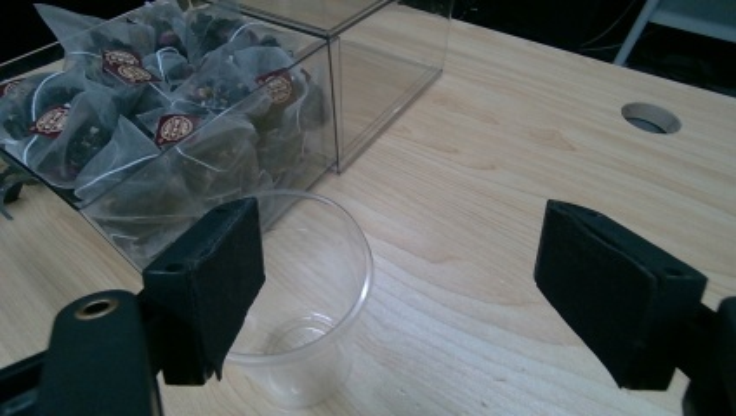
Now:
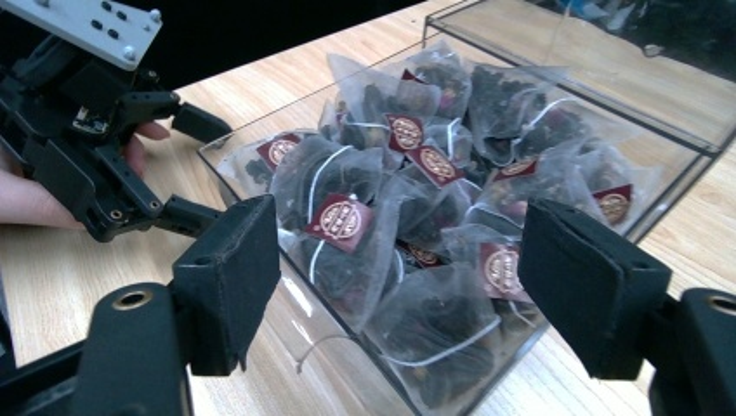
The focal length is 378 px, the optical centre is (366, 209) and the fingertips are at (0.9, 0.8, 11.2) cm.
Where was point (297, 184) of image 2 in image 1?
[20, 103]
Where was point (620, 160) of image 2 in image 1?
[283, 55]
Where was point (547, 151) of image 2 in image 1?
[213, 51]
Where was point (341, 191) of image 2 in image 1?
[59, 103]
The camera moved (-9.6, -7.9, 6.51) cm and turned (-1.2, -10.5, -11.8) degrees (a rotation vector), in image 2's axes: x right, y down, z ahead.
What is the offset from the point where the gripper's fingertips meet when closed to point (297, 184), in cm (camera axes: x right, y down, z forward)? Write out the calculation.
Match in image 1: (20, 103)
Lens distortion: small
With the camera's turn undone = (20, 103) rotated by (1.2, 10.5, 11.8) degrees = (153, 54)
Disparity in x = 153 - 297 = -144 px
Pixels from centre = 153 - 366 = -213 px
Depth = (focal length * move right - pixels from centre * move ahead) / disparity = (378 * (-9.6) - (-213) * 6.51) / (-144) = (-3628.8 - (-1386.63)) / (-144) = -2242.17 / (-144) = 15.6 cm
Right of the camera = (x - centre x) * depth / focal length = (297 - 366) * 15.6 / 378 = -2.8 cm
Down from the camera = (y - centre y) * depth / focal length = (184 - 209) * 15.6 / 378 = -1.0 cm
Offset = (right, down, depth) - fingertips = (-2.8, -1.0, 15.6) - (0.9, 0.8, 11.2) = (-3.7, -1.8, 4.4) cm
Is that point where the fingertips would close? no
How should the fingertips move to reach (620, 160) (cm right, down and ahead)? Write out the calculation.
Match in image 1: (283, 55)
Lens distortion: small
With the camera's turn undone = (283, 55) rotated by (1.2, 10.5, 11.8) degrees = (386, 42)
Disparity in x = 386 - 620 = -234 px
Pixels from centre = 386 - 366 = 20 px
Depth = (focal length * move right - pixels from centre * move ahead) / disparity = (378 * (-9.6) - 20 * 6.51) / (-234) = (-3628.8 - 130.2) / (-234) = -3759 / (-234) = 16.1 cm
Right of the camera = (x - centre x) * depth / focal length = (620 - 366) * 16.1 / 378 = 10.8 cm
Down from the camera = (y - centre y) * depth / focal length = (160 - 209) * 16.1 / 378 = -2.1 cm
Offset = (right, down, depth) - fingertips = (10.8, -2.1, 16.1) - (0.9, 0.8, 11.2) = (9.9, -2.9, 4.9) cm
Is that point where the fingertips would close? no
